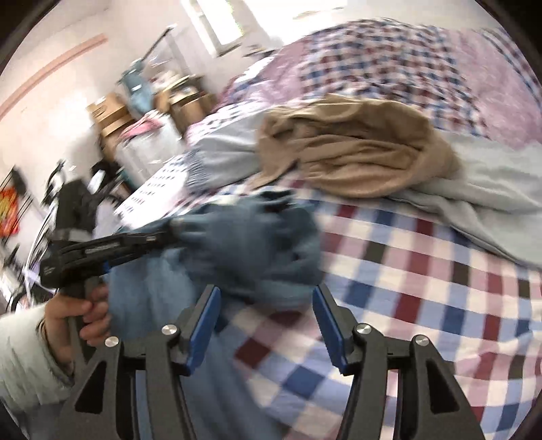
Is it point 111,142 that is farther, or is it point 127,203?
point 111,142

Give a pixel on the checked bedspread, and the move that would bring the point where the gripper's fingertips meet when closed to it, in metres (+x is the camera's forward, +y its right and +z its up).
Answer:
(407, 278), offset (0.032, 0.129, -0.004)

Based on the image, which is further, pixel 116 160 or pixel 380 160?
pixel 116 160

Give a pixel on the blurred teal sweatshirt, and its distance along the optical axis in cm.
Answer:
(244, 244), 16.9 cm

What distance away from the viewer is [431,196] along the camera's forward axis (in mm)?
190

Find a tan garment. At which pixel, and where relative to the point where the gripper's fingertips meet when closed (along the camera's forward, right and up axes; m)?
(356, 152), offset (0.122, 0.120, 0.149)

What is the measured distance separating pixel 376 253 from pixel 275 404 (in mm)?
171

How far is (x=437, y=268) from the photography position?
0.151 meters

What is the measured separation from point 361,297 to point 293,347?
0.076m

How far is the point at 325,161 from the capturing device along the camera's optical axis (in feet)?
0.922

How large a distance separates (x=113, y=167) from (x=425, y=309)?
2068 mm

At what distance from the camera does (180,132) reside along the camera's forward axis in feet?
4.359

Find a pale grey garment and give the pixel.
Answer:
[491, 203]

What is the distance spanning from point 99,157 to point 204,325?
7.027 ft

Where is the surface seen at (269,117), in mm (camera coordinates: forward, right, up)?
(376, 3, 240)

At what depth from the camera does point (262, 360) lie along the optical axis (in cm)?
16.2

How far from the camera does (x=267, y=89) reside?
24.54 inches

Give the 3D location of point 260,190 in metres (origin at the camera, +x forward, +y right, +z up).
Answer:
(0.356, -0.013, 0.077)

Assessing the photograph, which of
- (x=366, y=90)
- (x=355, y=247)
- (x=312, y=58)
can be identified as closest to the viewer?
(x=355, y=247)

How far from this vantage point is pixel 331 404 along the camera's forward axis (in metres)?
0.113

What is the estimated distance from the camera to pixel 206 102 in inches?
50.65
